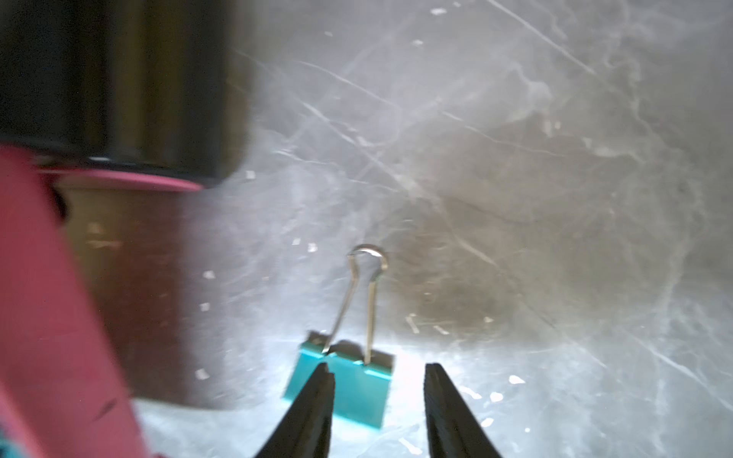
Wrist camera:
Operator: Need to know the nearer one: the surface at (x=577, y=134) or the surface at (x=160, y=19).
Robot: the surface at (x=160, y=19)
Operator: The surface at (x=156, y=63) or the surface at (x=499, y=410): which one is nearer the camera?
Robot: the surface at (x=156, y=63)
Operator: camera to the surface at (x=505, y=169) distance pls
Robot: about 12.9 cm
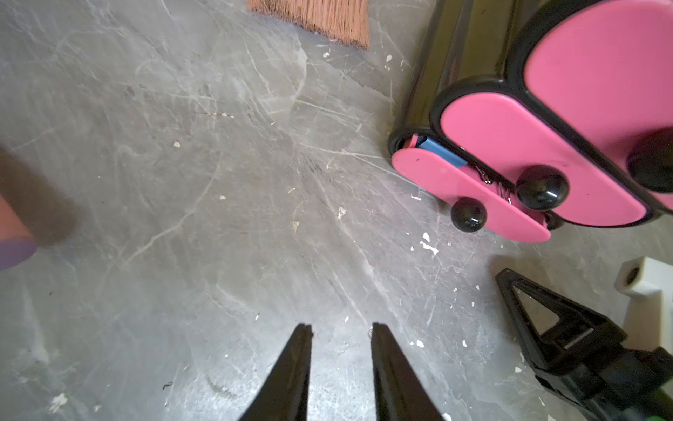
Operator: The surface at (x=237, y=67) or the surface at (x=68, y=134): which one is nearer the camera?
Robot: the surface at (x=68, y=134)
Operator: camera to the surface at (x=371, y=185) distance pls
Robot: about 23.0 cm
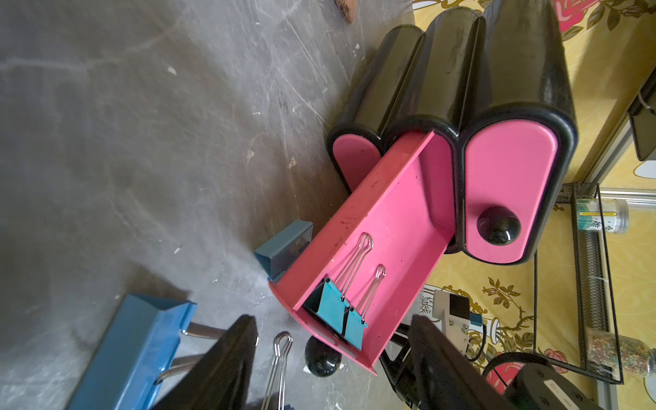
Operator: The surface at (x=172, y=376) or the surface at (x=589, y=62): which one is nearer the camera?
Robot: the surface at (x=172, y=376)
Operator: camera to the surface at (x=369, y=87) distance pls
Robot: about 23.4 cm
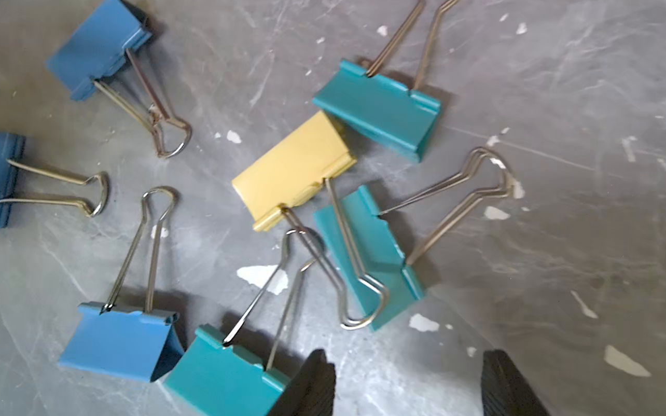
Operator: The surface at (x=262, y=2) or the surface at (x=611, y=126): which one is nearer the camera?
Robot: the surface at (x=611, y=126)
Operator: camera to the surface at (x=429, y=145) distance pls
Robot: about 15.2 cm
